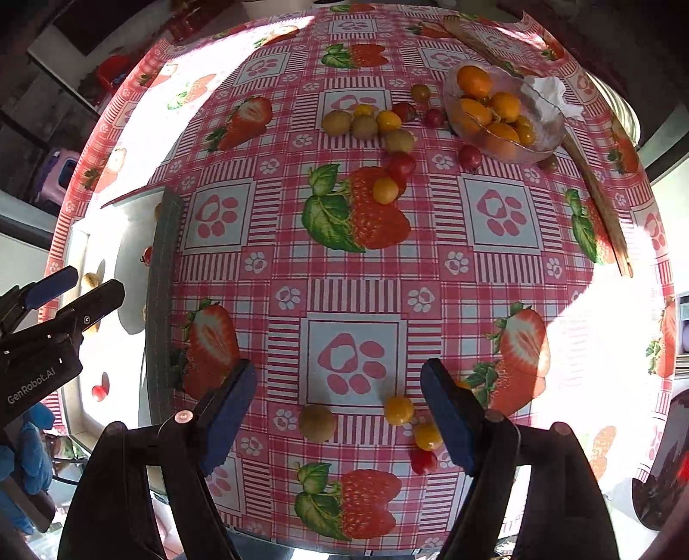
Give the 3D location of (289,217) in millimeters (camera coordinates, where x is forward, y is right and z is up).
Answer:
(210, -40, 63)

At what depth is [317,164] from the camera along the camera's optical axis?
21.5 centimetres

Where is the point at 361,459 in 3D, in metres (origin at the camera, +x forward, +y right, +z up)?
(0.172, 0.018, -0.125)

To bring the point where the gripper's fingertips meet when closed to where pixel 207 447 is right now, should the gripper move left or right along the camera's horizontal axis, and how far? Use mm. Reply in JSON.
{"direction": "left", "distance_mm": 38}

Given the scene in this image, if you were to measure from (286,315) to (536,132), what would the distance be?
1.006 feet

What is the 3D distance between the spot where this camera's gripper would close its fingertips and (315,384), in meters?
0.066

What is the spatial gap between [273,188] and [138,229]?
6.57 inches

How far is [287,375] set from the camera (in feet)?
0.621

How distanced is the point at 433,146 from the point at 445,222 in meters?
0.079

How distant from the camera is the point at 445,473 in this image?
0.527 ft

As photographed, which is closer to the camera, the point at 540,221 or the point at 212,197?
the point at 540,221

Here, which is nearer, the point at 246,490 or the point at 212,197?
the point at 246,490

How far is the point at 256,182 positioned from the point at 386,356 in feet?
0.615

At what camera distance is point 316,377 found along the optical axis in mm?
186

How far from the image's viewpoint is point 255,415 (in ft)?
0.614

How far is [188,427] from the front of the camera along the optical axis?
0.062 meters

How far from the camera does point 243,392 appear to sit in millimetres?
92

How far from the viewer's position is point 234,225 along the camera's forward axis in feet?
0.708

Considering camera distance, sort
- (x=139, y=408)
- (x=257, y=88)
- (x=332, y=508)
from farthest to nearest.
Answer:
(x=257, y=88) > (x=139, y=408) > (x=332, y=508)

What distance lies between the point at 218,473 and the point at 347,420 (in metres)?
0.134

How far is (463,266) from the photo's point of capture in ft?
0.609

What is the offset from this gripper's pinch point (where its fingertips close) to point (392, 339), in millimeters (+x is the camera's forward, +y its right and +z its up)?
(55, 38, 4)

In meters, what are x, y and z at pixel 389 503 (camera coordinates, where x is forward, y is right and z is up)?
(0.161, 0.041, -0.169)

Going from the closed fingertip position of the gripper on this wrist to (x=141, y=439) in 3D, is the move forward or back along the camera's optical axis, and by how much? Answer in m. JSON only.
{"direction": "back", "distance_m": 0.073}

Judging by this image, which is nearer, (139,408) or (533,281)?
(533,281)

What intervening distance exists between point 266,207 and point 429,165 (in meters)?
0.147

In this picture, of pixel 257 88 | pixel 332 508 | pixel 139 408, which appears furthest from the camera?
pixel 257 88
